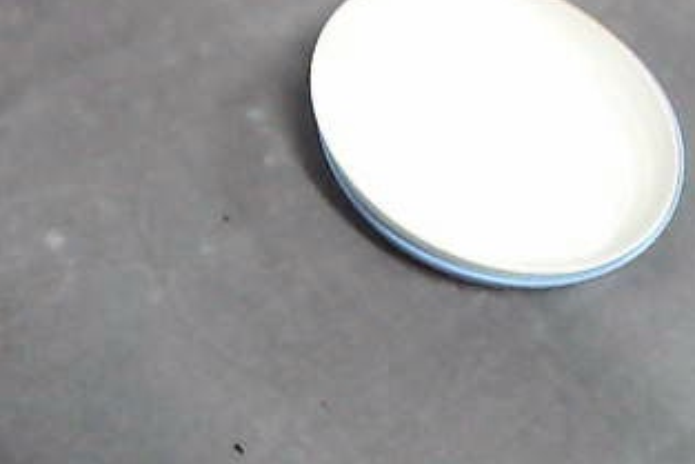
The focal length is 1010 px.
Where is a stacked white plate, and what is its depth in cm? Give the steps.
Pixel: (491, 118)
Endpoints: (316, 128), (680, 128)
Span in the image = 680 - 316 = 364 px
Physical span ≈ 19.8 cm
Distance = focal length · physical span / span in the image = 1010 · 19.8 / 364 = 54.9 cm
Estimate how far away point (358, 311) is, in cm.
48.7
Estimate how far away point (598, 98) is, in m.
0.572
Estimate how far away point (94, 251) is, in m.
0.476
